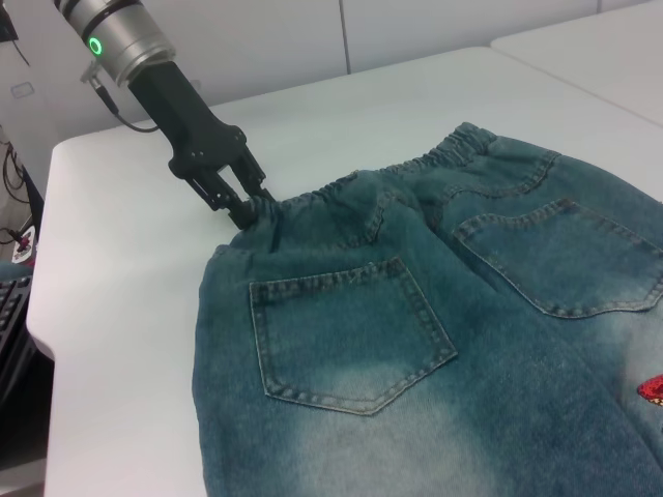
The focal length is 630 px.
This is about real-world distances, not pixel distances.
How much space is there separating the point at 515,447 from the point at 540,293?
120 millimetres

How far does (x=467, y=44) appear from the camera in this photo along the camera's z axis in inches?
34.56

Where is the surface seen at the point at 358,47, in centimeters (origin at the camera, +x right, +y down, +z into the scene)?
(2.8, -27.1, 83.9)

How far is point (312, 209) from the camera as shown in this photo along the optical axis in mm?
514

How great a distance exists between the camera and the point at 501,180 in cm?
52.3

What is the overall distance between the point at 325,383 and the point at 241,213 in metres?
0.18

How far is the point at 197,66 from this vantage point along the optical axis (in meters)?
0.80

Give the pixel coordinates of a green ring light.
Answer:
(96, 47)

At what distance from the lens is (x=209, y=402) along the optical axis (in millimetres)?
358

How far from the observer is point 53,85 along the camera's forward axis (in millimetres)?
768

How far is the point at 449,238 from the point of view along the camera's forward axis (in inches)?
18.26

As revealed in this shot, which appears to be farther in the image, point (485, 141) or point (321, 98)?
point (321, 98)

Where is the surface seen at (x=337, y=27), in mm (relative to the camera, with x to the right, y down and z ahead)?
(-1, -289, 818)

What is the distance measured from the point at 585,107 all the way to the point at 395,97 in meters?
0.21

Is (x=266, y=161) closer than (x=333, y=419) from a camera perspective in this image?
No

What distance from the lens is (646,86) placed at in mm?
671

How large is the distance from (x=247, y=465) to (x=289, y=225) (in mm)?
225

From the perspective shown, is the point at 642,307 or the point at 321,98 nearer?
the point at 642,307
